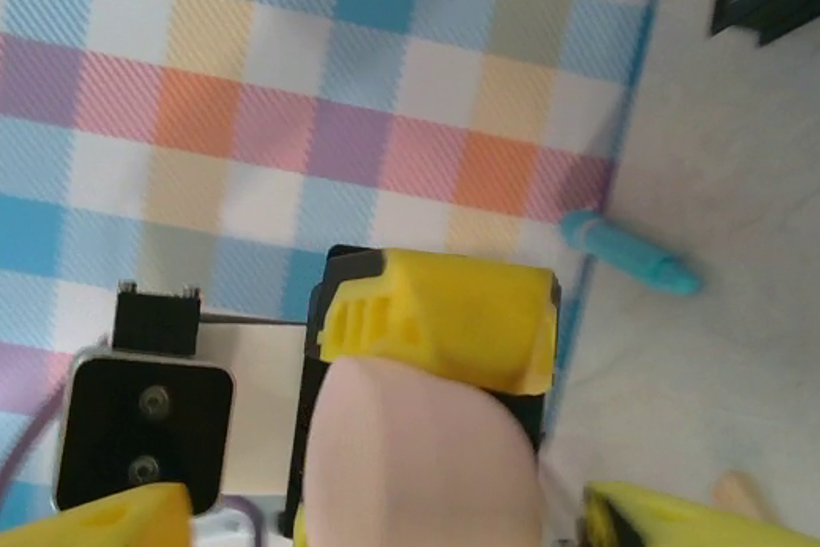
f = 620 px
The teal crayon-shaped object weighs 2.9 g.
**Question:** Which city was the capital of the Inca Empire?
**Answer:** Cusco

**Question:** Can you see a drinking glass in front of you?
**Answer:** No, there is no drinking glass in view.

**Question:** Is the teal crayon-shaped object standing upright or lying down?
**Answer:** It is lying down on its side.

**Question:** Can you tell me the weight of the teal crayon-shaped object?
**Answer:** 2.9 g

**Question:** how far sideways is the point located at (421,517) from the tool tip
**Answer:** Right by 0.4 cm.

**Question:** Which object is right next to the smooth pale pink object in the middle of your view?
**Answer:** A yellow and black object is right next to the pale pink one.

